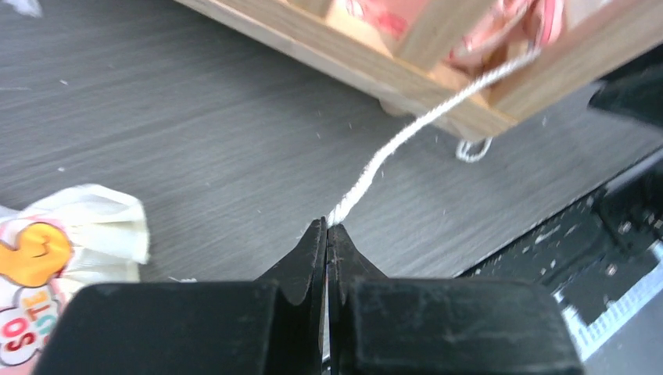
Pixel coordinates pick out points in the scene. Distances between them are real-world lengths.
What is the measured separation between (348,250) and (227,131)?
22.1 centimetres

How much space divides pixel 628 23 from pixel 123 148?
0.325 metres

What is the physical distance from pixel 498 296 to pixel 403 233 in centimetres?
28.6

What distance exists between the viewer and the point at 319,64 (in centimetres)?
23.0

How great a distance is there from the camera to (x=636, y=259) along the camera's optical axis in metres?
0.380

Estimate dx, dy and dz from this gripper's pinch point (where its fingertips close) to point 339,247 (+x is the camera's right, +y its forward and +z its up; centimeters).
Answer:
(0.5, -4.1, -0.1)

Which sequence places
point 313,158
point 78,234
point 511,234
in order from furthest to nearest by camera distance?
1. point 511,234
2. point 313,158
3. point 78,234

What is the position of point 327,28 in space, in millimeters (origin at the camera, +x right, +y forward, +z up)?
(-2, 202, 97)

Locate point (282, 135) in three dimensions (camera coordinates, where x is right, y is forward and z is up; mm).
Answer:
(-44, 306, 49)

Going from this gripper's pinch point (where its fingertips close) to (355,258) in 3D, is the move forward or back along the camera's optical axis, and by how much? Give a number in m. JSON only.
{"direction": "back", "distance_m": 0.051}

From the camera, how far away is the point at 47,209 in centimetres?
19.5

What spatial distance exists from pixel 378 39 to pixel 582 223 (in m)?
0.333

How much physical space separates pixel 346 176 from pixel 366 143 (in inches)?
1.63

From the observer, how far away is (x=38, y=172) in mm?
245

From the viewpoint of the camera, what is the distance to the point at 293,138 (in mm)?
308

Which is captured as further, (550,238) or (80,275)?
(550,238)

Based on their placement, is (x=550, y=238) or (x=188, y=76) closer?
(x=188, y=76)

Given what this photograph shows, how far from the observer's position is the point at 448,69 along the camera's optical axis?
21.6 cm

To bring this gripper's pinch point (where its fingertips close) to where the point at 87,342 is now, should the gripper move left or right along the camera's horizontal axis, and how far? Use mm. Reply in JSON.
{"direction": "left", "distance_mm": 20}

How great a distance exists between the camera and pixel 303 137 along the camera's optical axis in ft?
1.023

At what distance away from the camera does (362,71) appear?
224mm

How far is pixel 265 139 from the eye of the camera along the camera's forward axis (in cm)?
30.1

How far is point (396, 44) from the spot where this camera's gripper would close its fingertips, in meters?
0.127

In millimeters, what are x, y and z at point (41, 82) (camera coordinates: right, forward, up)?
(-226, 261, 84)

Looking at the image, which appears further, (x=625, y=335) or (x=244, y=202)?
(x=625, y=335)

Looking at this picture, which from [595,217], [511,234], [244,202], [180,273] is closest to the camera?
[180,273]

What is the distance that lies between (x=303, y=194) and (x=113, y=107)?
6.70 inches
